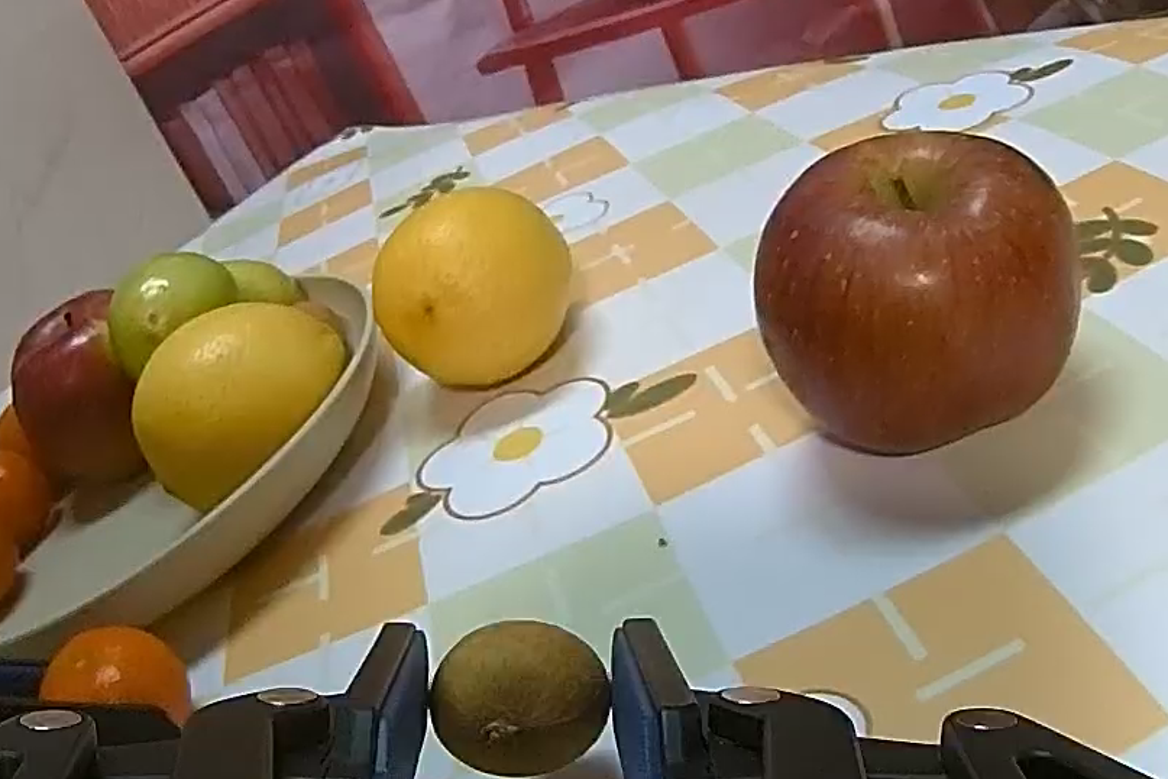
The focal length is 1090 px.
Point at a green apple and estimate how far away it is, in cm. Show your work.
Pixel: (171, 288)
Edge pixels: (110, 343), (216, 260)
Size in pixels = sqrt((216 - 110)^2 + (343 - 260)^2) = 135 px
Physical size ≈ 4.2 cm
Distance = focal length * physical size / size in pixels = 1090 * 4.2 / 135 = 33.9 cm
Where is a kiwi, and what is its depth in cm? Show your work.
Pixel: (524, 687)
Edge pixels: (519, 620), (519, 776)
Size in pixels = 776 - 620 = 156 px
Physical size ≈ 2.0 cm
Distance = focal length * physical size / size in pixels = 1090 * 2.0 / 156 = 14.0 cm
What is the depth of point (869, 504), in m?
0.208
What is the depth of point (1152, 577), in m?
0.158
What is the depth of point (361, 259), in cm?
47.0
